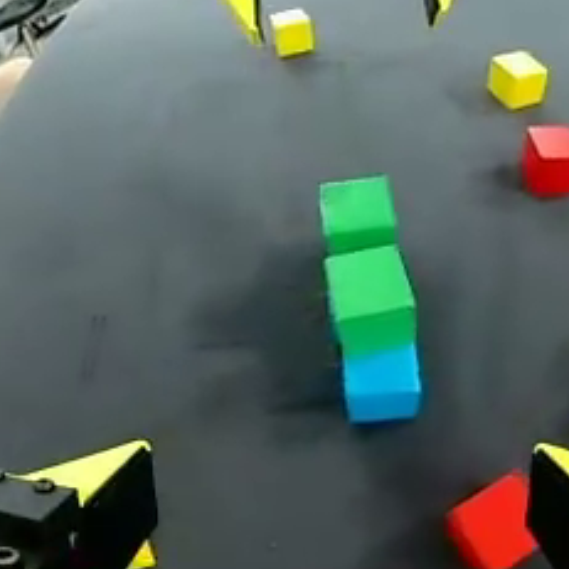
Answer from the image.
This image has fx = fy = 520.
<question>Where, left or right, would the light-blue cube at 383,387 be in a top-bottom flipped copy of the picture?
A: right B: left</question>
<answer>A</answer>
<question>Consider two statements: the red cube at 552,151 is to the right of the light-blue cube at 383,387, and the red cube at 552,151 is to the left of the light-blue cube at 383,387. Which statement fails, the first claim or the second claim?
A: the second claim B: the first claim</question>
<answer>A</answer>
<question>A gripper sweeps horizontally across the image from the right edge to the left edge. Which does it pass first, the green cube at 368,286 or the red cube at 552,151?
A: the red cube B: the green cube</question>
<answer>A</answer>
<question>Someone named the side of the green cube at 368,286 that the yellow cube at 520,77 is on and got it wrong. Which side did they name, right or left?
A: left B: right</question>
<answer>A</answer>
<question>If a gradient fades the image to black at its bottom edge, which of the red cube at 552,151 or the light-blue cube at 383,387 would be dimmed more?
A: the red cube B: the light-blue cube</question>
<answer>B</answer>
